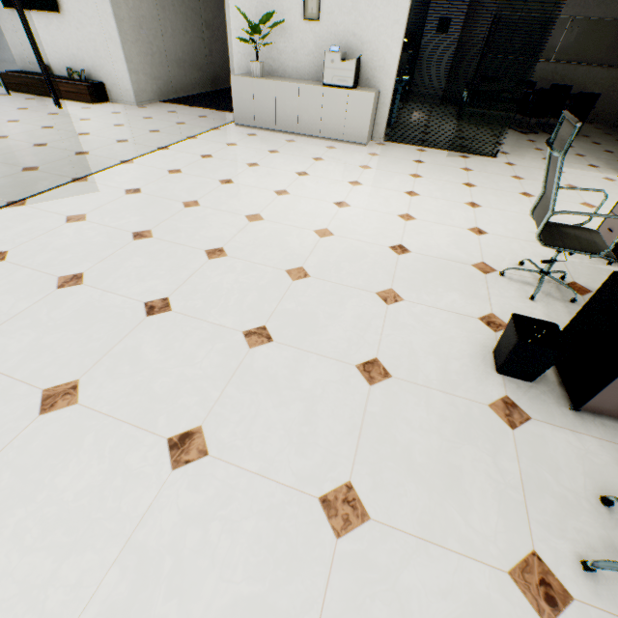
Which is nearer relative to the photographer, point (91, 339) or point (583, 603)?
point (583, 603)

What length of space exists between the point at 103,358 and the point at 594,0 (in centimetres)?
1302

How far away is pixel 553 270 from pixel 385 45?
4.67 m

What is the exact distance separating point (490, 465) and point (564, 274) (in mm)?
2082

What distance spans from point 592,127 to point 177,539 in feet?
41.3

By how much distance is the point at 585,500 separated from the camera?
1374 millimetres

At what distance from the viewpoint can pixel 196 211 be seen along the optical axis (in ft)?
10.6

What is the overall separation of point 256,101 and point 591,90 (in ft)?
32.0

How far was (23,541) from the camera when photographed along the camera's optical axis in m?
1.14

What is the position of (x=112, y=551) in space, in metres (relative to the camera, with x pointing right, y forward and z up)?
(-0.72, 1.14, -0.89)

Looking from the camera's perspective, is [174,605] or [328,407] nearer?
[174,605]

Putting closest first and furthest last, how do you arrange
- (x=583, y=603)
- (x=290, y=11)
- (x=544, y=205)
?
(x=583, y=603) → (x=544, y=205) → (x=290, y=11)

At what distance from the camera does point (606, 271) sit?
2.85 meters

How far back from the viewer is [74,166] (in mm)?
3939

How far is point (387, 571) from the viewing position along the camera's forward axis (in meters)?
1.15

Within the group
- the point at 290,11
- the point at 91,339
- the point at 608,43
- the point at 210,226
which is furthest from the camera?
the point at 608,43

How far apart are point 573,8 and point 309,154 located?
907cm

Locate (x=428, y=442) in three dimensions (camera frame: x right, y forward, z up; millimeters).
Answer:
(589, 1525, -660)

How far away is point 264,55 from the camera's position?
5.60m

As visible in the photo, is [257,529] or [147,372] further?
[147,372]

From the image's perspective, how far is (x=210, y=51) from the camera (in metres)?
8.55

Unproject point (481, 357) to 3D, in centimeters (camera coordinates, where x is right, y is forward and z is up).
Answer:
(110, 197, -31)

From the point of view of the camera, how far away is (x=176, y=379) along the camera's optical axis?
1.70m
